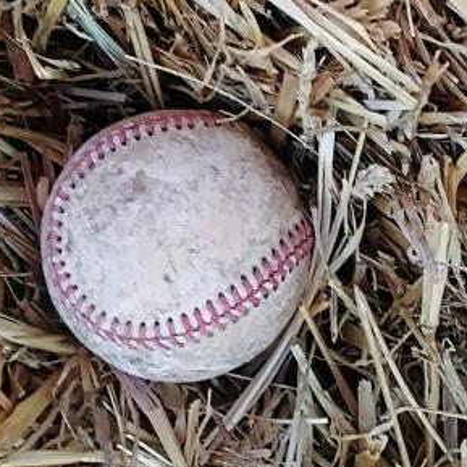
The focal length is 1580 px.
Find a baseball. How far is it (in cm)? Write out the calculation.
Pixel: (175, 246)
Edges: (130, 120), (223, 372)
Size in the image = sqrt((223 - 130)^2 + (372 - 120)^2) = 269 px
Actual size: about 7.3 cm
Distance from the camera = focal length * actual size / size in the image = 1580 * 7.3 / 269 = 42.9 cm
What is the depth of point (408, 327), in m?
0.443
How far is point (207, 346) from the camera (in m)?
0.430
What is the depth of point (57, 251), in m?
0.435
